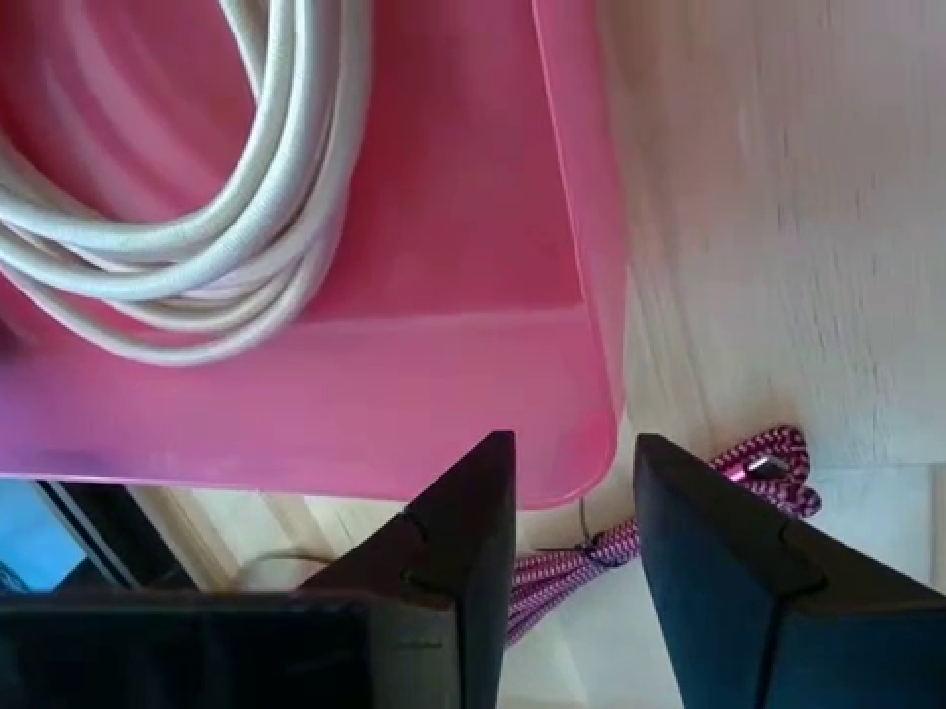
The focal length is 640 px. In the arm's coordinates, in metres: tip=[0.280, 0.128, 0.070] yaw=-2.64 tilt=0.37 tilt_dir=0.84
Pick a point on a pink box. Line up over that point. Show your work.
Pink box: pixel (288, 426)
Going straight down, the gripper lands at: (661, 317)
Gap right in the picture ≈ -0.092 m
Gap up in the picture ≈ -0.028 m
Picture right, in the arm's axes = (cos(yaw), sin(yaw)) = (cos(-2.64), sin(-2.64)) = (-0.877, -0.481)
Picture up, in the arm's axes = (-sin(yaw), cos(yaw)) = (0.481, -0.877)
Move = gap right × picture right + gap up × picture up = -0.092 × (-0.877, -0.481) + (-0.028) × (0.481, -0.877) = (0.067, 0.069) m
Target = tip + move = (0.280, 0.128) + (0.067, 0.069) = (0.347, 0.197) m
Distance to move = √(0.067² + 0.069²) = 0.096 m
Lined up already (within 0.02 m)? 0.096 ≥ 0.02, so no
